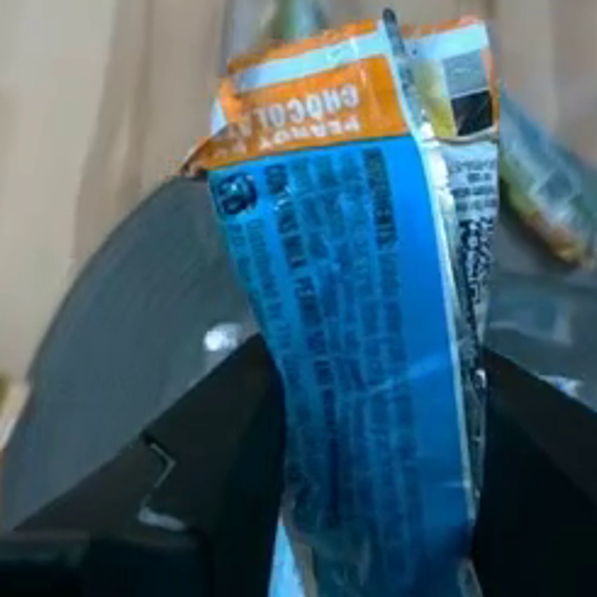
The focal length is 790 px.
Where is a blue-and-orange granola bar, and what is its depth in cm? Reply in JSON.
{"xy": [356, 249], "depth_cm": 8.9}
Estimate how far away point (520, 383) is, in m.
0.089
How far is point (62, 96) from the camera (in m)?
0.325
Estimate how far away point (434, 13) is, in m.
0.406
